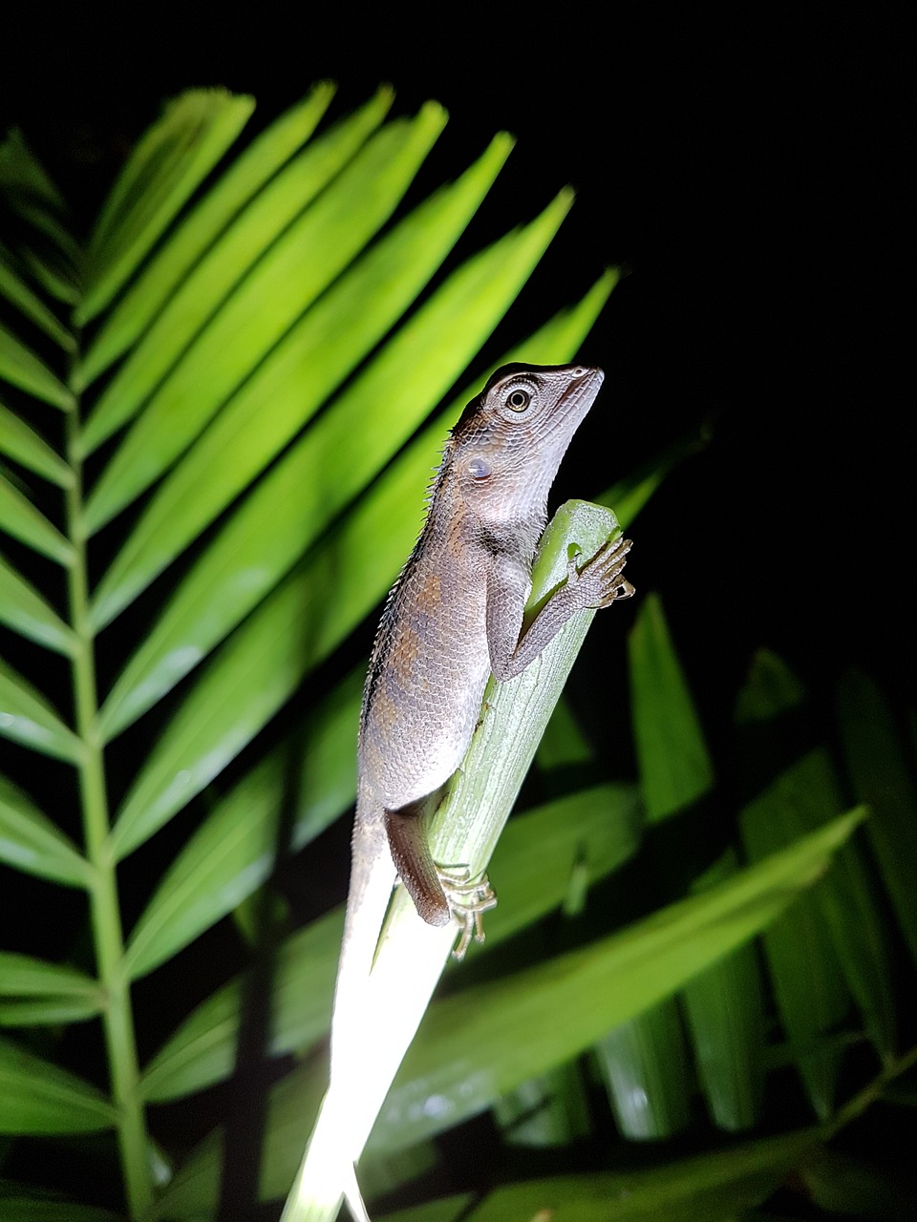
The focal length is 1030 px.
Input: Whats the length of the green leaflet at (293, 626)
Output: approximately 13.2 centimeters
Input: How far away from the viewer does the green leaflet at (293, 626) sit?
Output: approximately 18.2 centimeters
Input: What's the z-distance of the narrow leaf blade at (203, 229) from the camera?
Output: approximately 20.8 centimeters
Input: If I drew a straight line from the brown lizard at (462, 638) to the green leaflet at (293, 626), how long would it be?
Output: approximately 3.5 centimeters
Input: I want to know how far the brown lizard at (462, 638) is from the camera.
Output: approximately 20.0 centimeters
